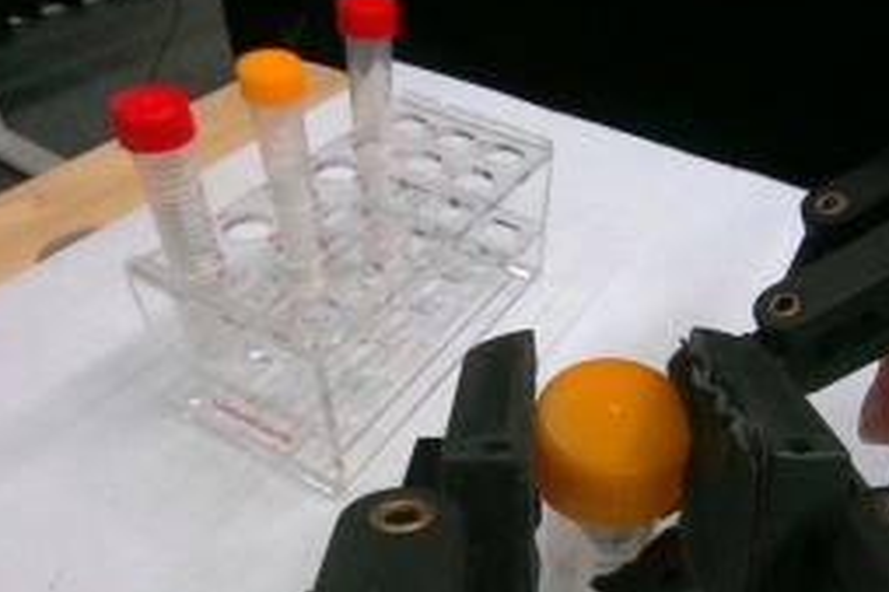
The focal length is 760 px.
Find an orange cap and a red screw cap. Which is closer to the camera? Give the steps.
Orange cap: pixel (614, 422), depth ≈ 8.6 cm
Red screw cap: pixel (148, 106), depth ≈ 21.0 cm
Compare the depths: 8.6 < 21.0
Answer: orange cap
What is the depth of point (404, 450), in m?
0.291
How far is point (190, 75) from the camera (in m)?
1.810
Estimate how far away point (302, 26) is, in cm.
136.1
